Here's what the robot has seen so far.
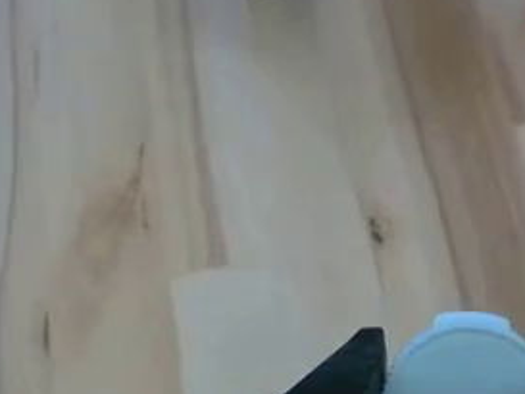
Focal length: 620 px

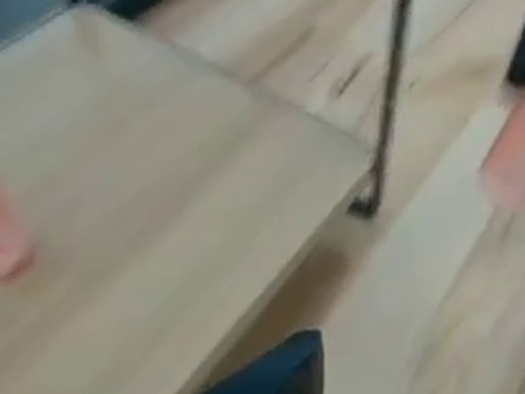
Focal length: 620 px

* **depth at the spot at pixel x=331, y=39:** 44 centimetres
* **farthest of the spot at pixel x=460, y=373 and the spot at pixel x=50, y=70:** The spot at pixel x=50, y=70
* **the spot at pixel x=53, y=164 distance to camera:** 31 centimetres
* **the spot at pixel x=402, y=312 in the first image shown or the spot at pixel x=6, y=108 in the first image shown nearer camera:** The spot at pixel x=402, y=312 in the first image shown
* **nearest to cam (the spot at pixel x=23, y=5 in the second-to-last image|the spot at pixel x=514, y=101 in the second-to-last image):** The spot at pixel x=514, y=101 in the second-to-last image
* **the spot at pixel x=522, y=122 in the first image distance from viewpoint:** 22 centimetres
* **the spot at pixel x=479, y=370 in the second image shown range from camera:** 28 centimetres
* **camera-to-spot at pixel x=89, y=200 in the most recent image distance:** 30 centimetres
